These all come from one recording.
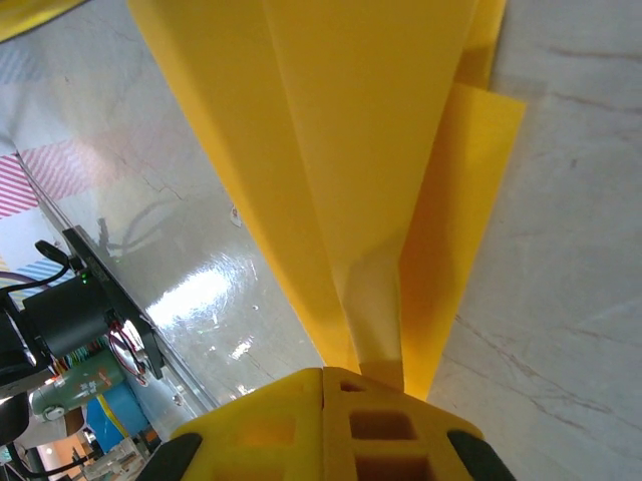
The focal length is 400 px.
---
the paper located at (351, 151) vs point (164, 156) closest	The paper located at (351, 151).
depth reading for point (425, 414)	7 centimetres.
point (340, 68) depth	6 centimetres.
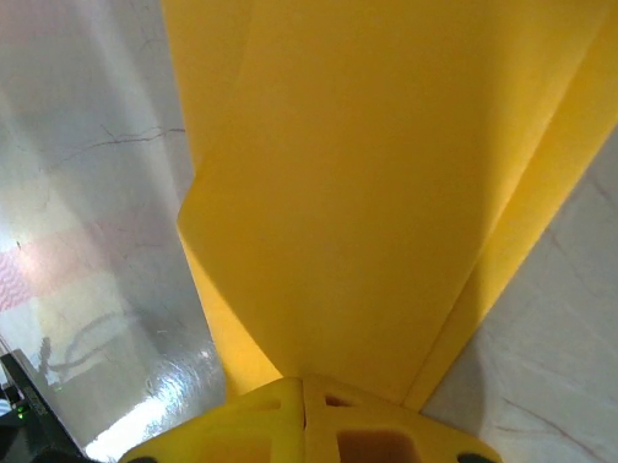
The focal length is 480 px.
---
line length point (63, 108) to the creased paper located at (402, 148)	12 centimetres.
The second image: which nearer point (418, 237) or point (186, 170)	Point (418, 237).
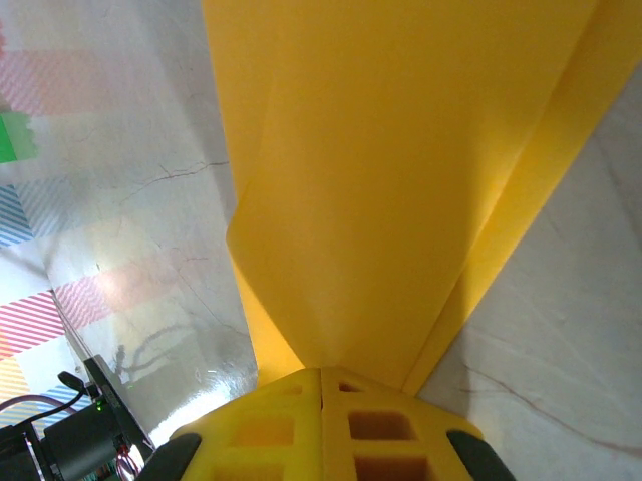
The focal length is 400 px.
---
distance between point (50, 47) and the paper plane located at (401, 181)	20 centimetres.
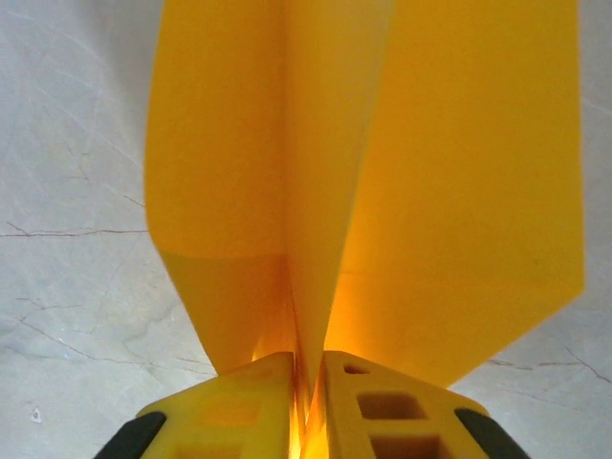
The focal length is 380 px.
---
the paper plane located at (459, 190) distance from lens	9 centimetres.
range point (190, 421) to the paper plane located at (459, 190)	7 centimetres.
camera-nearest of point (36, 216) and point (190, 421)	Point (190, 421).
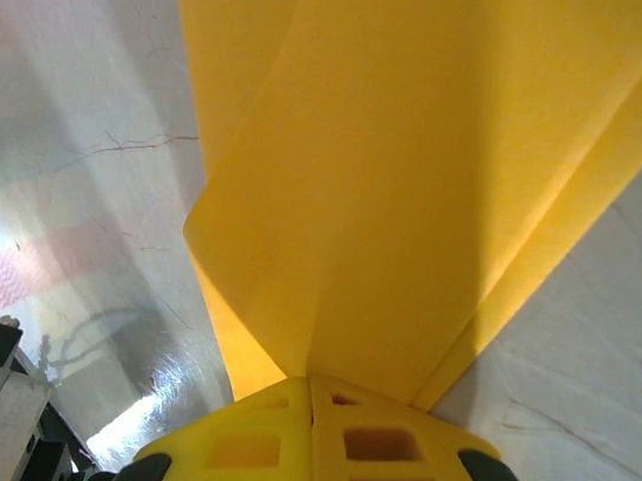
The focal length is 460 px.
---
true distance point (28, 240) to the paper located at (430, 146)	23 centimetres.
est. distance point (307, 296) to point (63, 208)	12 centimetres.
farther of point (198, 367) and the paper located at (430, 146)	Point (198, 367).
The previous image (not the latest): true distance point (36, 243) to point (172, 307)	5 centimetres.
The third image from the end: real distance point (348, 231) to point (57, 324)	74 centimetres.
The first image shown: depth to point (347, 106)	6 centimetres.
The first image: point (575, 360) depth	5 centimetres.
